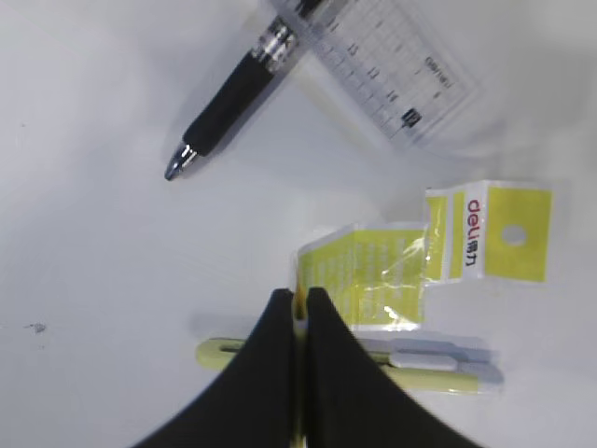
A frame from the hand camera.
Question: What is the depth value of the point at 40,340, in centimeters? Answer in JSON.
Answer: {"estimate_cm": 20.0}

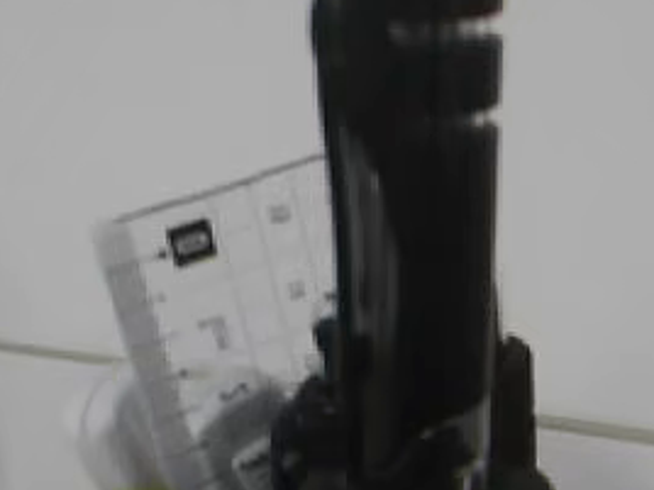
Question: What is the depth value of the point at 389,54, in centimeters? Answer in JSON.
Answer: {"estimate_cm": 9.7}

